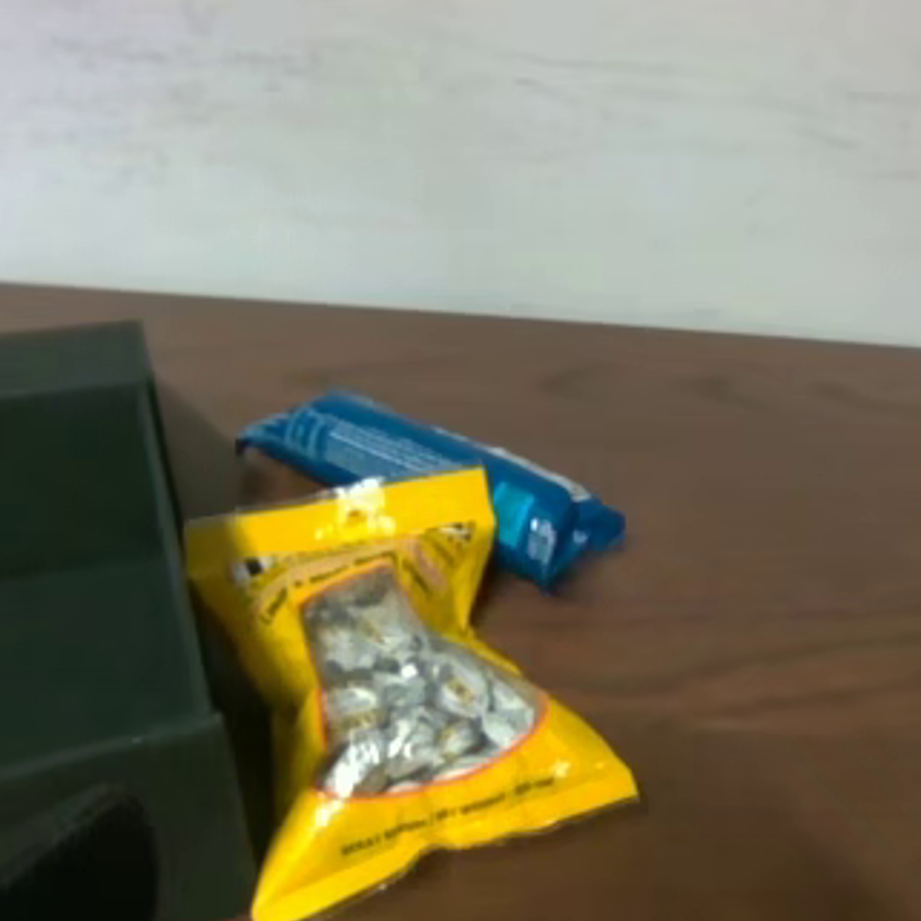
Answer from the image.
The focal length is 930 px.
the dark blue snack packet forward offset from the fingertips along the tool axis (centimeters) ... 30.9
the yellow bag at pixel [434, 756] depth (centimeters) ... 27.0
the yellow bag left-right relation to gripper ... left
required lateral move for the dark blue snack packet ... left
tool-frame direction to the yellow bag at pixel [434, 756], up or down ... down
